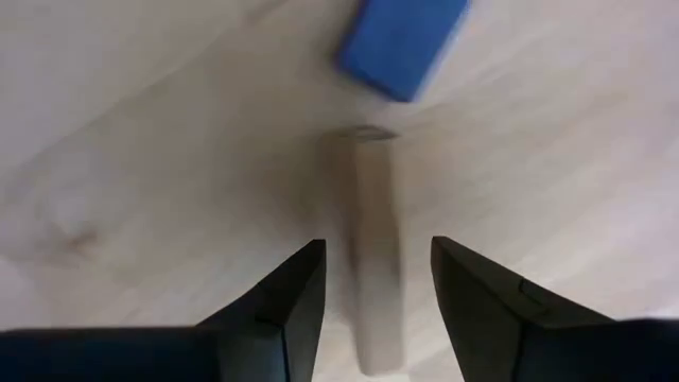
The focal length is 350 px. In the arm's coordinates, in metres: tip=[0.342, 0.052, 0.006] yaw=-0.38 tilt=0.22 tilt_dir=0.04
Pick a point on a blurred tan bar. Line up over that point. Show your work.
Blurred tan bar: at (373, 233)
Where the gripper would land: (362, 235)
Error right in the picture ≈ 0.004 m
Error up in the picture ≈ 0.001 m
Picture right, in the arm's axes = (cos(yaw), sin(yaw)) = (cos(-0.38), sin(-0.38)) = (0.929, -0.371)
Picture up, in the arm's axes = (-sin(yaw), cos(yaw)) = (0.371, 0.929)
Move = error right × picture right + error up × picture up = 0.004 × (0.929, -0.371) + 0.001 × (0.371, 0.929) = (0.004, -0.001) m
Target = tip + move = (0.342, 0.052) + (0.004, -0.001) = (0.346, 0.051) m
Length of the move = √(0.004² + (-0.001)²) = 0.004 m
Lined up before the move (within 0.02 m)? 0.004 < 0.02, so yes
